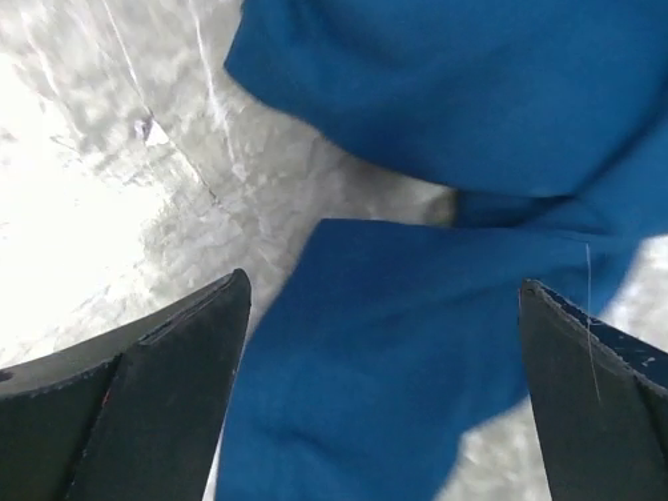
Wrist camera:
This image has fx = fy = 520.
**Question:** Do you know how far the fingertips are from the blue fabric near column 610, row 71, in cm?
**Answer:** 16.5 centimetres

